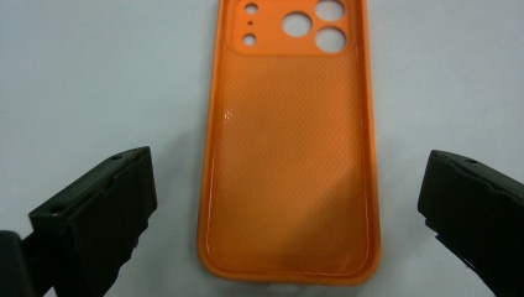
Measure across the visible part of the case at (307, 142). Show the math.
Physical size ≈ 7.8 cm
Edges: (205, 142), (373, 142)
Apparent size = 373 - 205 = 168 px
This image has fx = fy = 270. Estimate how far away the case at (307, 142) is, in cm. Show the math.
Distance = focal length · physical size / apparent size = 270 · 7.8 / 168 = 12.5 cm
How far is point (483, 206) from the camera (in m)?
0.06
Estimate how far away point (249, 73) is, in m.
0.14
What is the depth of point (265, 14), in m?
0.15
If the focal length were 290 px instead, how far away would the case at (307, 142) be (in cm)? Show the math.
Distance = focal length · physical size / apparent size = 290 · 7.8 / 168 = 13.5 cm
